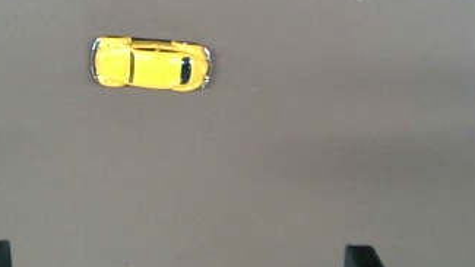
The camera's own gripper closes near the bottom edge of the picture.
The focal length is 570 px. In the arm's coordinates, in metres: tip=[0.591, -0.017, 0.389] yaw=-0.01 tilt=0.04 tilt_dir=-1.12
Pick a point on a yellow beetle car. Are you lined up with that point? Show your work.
Yellow beetle car: pixel (173, 64)
Spot straight below the gripper: (197, 56)
Gap right in the picture ≈ -0.022 m
Gap up in the picture ≈ -0.005 m
Picture right, in the arm's axes = (cos(yaw), sin(yaw)) = (cos(-0.01), sin(-0.01)) = (1.000, -0.010)
Picture up, in the arm's axes = (-sin(yaw), cos(yaw)) = (0.010, 1.000)
Move = gap right × picture right + gap up × picture up = -0.022 × (1.000, -0.010) + (-0.005) × (0.010, 1.000) = (-0.022, -0.005) m
Goal = tip + move = (0.591, -0.017) + (-0.022, -0.005) = (0.569, -0.022) m
Distance to move = √((-0.022)² + (-0.005)²) = 0.023 m
Lined up (within 0.02 m)? 0.023 ≥ 0.02, so no
